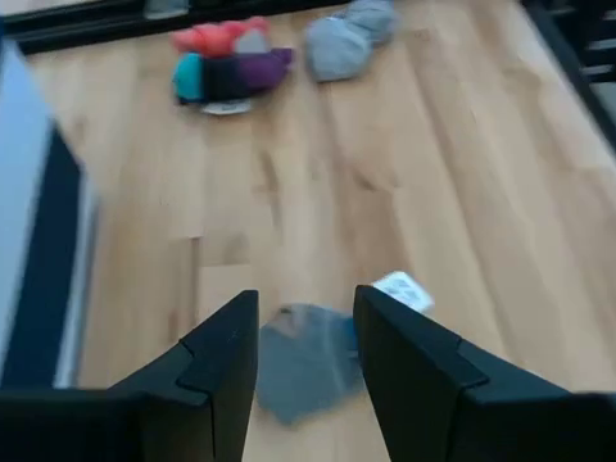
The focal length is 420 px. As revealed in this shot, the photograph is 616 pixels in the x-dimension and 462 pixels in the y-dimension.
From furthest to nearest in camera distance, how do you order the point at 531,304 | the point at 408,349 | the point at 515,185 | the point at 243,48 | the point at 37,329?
the point at 243,48 → the point at 515,185 → the point at 531,304 → the point at 37,329 → the point at 408,349

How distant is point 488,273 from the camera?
340 mm

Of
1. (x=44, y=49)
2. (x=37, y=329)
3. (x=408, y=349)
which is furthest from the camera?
(x=44, y=49)

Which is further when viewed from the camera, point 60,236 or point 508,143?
point 508,143

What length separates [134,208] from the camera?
40.6cm

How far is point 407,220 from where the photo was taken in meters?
0.373

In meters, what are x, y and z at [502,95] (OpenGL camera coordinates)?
(0.199, 0.139, -0.444)

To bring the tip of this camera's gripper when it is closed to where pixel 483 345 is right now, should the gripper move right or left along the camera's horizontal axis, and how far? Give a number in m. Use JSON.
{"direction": "right", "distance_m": 0.125}

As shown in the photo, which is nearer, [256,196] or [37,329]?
[37,329]

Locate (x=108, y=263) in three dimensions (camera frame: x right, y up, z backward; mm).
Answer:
(-187, -31, -374)

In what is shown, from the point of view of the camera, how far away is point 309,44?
0.481 meters

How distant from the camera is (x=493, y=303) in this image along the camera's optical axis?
0.327 meters

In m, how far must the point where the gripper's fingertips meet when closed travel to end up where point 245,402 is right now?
0.035

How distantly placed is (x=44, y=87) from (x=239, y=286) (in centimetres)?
41.4

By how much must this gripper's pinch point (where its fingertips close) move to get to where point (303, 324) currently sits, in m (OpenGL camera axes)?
(-0.005, -0.052, -0.211)

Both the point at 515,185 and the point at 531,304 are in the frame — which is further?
the point at 515,185

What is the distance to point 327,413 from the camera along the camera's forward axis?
0.972 feet

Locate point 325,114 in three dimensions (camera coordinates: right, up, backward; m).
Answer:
(0.018, 0.125, -0.452)

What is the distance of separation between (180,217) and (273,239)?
3.85 inches

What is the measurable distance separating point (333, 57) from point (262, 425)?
0.380 metres

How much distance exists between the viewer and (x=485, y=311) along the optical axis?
1.062ft

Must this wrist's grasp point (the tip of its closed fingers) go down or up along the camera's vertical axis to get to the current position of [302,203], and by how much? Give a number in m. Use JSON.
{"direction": "up", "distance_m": 0.046}

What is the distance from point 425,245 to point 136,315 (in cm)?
25.3

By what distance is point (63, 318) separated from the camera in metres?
0.308

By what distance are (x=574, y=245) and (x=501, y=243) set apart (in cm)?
5.4

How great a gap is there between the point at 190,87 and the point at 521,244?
13.88 inches

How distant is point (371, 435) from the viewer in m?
0.289
